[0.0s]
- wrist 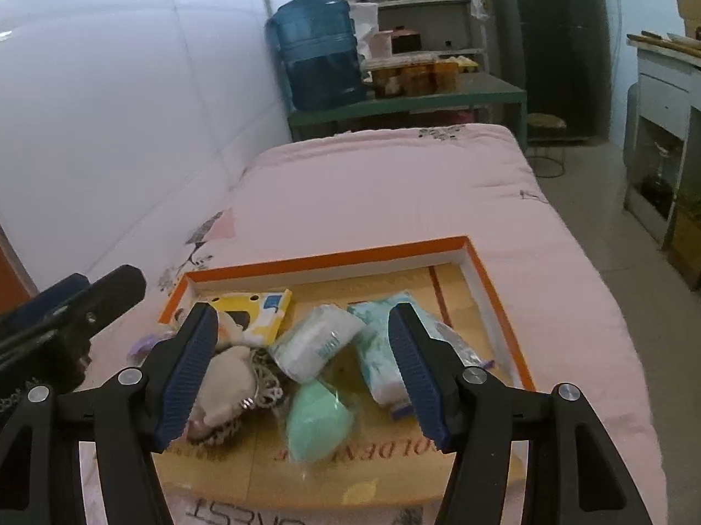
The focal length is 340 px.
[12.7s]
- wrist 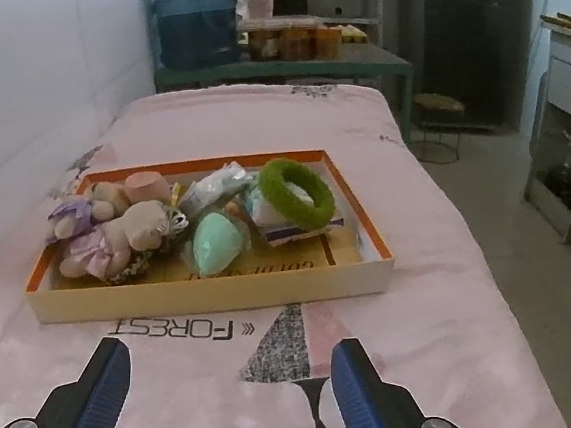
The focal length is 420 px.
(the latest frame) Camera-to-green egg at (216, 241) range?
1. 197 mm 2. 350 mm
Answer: 2
